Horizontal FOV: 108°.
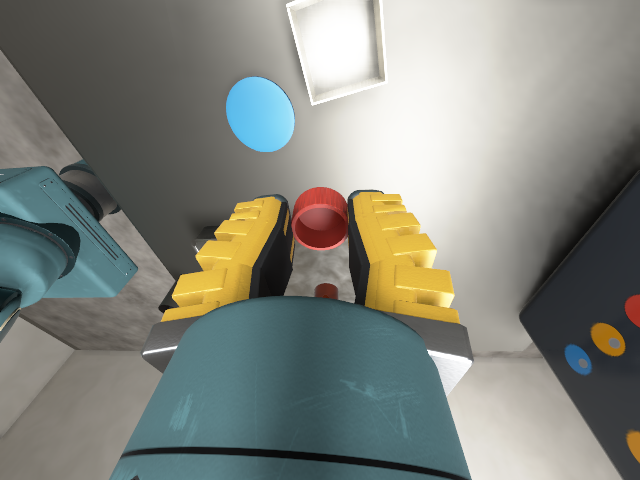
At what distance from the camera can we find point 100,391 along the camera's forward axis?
9.218ft

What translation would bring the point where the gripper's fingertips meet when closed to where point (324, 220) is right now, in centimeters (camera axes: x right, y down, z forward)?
(0.3, -0.7, 2.3)

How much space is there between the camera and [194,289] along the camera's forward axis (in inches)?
2.87

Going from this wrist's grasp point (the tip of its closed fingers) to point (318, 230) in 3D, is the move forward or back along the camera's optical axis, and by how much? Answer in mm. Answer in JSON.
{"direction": "forward", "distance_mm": 28}

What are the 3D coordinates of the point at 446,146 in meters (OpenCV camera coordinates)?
(0.212, -0.156, 0.392)

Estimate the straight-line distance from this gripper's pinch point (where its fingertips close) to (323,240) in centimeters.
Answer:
2.2

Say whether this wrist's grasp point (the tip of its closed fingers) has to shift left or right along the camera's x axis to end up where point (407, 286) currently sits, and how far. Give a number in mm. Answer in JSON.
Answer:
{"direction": "right", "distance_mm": 25}

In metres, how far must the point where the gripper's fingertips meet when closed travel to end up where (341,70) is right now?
0.317

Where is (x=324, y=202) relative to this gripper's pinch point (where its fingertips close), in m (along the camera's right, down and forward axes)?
(0.003, -0.014, -0.002)

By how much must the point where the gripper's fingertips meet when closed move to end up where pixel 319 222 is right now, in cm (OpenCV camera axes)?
(0.0, -0.6, 2.4)

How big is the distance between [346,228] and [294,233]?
28 mm

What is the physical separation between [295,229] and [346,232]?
0.028 m

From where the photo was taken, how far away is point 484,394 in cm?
245.6

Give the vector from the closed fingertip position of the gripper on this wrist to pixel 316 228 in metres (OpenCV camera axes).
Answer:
(-0.002, -0.003, 0.027)

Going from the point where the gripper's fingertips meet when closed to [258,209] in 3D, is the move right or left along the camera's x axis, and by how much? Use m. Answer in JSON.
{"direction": "left", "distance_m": 0.028}

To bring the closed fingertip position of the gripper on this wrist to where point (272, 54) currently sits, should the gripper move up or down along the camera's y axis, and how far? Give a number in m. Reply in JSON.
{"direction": "up", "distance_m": 0.253}

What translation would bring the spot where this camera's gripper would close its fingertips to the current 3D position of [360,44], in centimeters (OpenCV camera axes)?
(5.4, -25.5, 19.2)

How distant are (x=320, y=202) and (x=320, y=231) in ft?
0.108

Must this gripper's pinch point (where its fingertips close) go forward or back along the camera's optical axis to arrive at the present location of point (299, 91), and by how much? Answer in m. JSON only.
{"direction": "forward", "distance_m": 0.234}

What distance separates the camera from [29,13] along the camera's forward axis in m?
0.311
